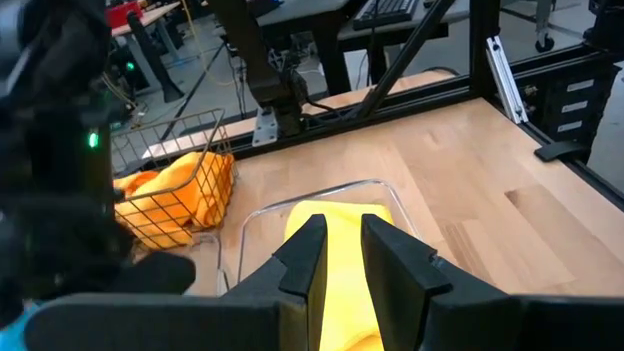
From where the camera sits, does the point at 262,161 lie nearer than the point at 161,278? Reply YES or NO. NO
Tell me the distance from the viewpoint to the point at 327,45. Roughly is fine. 972 millimetres
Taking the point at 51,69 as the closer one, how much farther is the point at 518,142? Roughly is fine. 281 millimetres
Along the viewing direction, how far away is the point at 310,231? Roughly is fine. 91 millimetres
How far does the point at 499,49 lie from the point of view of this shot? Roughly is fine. 538 millimetres
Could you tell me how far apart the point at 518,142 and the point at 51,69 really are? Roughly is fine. 544 millimetres
